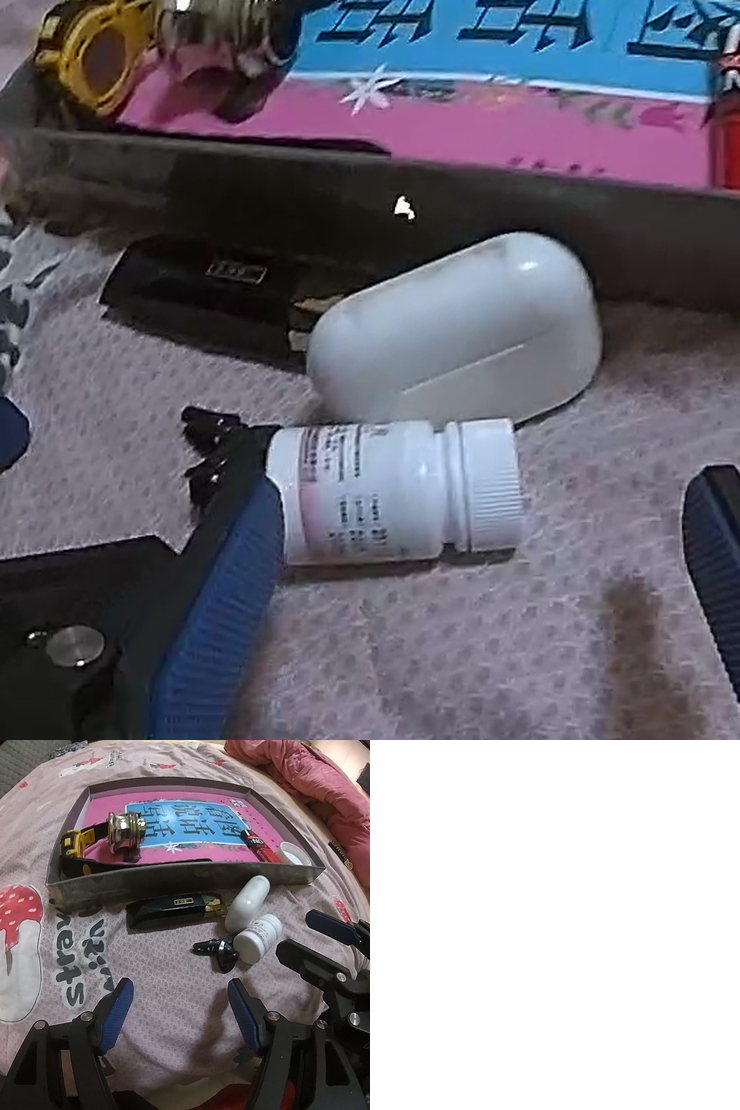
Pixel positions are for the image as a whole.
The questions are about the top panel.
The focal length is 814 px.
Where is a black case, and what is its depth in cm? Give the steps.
Position in the image: (207, 282)
Edge pixels: (230, 354), (250, 251)
Apparent span = √((250 - 230)² + (354 - 251)²) = 105 px
Actual span ≈ 2.6 cm
Depth = focal length × actual span / apparent span = 814 × 2.6 / 105 = 20.2 cm
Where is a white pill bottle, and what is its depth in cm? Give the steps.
Position in the image: (400, 487)
Edge pixels: (390, 422), (400, 566)
Apparent span = √((400 - 390)² + (566 - 422)²) = 144 px
Actual span ≈ 2.7 cm
Depth = focal length × actual span / apparent span = 814 × 2.7 / 144 = 15.3 cm
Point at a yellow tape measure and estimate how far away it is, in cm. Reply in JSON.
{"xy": [89, 57], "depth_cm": 22.6}
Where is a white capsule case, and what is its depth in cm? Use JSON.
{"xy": [459, 328], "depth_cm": 15.3}
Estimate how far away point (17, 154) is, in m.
0.21
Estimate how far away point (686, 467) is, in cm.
15.5
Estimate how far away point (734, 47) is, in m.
0.20
